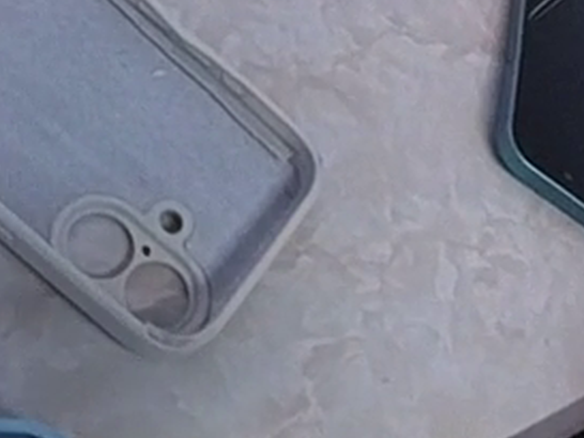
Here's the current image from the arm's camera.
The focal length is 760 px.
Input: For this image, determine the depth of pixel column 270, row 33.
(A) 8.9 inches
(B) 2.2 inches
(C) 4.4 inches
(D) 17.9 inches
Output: A
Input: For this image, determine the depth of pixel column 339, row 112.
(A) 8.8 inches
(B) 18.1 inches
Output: A
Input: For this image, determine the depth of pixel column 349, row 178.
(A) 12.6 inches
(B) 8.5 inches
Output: B
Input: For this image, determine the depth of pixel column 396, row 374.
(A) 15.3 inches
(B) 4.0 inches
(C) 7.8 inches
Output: C
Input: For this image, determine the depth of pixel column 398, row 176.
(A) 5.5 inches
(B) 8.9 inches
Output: B
